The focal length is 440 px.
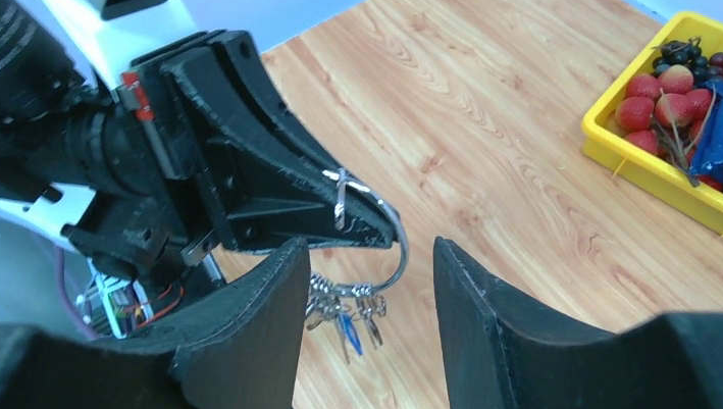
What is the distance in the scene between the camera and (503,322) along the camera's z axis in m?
0.076

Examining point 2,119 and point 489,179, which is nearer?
point 2,119

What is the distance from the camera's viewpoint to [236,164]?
0.681 feet

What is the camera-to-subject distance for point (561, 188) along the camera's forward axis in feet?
1.701

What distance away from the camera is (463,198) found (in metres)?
0.526

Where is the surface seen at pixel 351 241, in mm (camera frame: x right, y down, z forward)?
(-5, 18, 215)

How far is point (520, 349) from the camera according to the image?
60 mm

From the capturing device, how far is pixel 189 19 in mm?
201

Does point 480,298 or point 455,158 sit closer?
point 480,298

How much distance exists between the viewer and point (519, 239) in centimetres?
49.4

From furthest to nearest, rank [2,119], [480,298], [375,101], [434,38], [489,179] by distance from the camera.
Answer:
[434,38] > [375,101] > [489,179] > [2,119] > [480,298]

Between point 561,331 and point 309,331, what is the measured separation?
0.427 m

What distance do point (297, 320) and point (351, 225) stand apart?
3.47 inches

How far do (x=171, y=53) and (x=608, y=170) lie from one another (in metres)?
0.511

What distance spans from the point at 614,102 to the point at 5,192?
1.896ft

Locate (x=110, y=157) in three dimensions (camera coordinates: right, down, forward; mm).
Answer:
(-123, -23, 217)

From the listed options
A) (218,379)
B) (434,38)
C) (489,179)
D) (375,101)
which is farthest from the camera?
(434,38)

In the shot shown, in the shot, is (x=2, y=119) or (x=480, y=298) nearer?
(x=480, y=298)

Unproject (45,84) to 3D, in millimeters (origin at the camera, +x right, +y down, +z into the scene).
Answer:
(-148, -56, 205)

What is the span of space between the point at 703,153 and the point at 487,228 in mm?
223

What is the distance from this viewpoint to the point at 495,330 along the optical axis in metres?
0.074

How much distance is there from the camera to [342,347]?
18.08 inches

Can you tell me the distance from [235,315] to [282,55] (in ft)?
2.133
